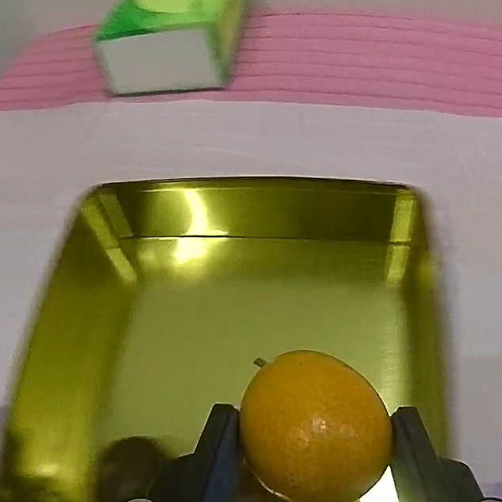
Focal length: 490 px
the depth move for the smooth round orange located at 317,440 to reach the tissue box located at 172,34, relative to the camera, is farther
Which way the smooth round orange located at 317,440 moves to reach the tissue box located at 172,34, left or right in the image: left.
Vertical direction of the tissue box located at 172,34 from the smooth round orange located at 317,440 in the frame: up
